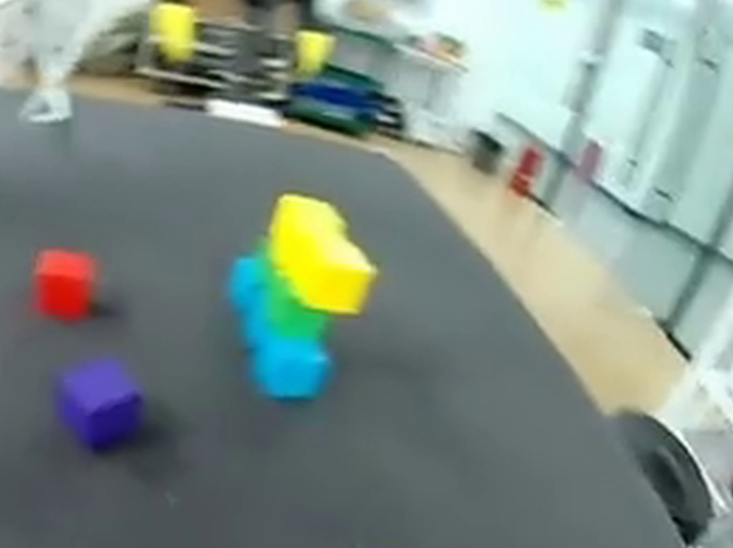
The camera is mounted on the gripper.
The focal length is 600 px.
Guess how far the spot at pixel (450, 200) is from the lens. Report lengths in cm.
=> 380.2 cm
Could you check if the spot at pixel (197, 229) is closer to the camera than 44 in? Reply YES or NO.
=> YES
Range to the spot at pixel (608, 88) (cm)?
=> 429.8 cm
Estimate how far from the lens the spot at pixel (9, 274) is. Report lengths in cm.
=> 35.2 cm
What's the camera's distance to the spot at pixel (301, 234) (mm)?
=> 359 mm
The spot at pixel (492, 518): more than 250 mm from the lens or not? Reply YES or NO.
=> YES
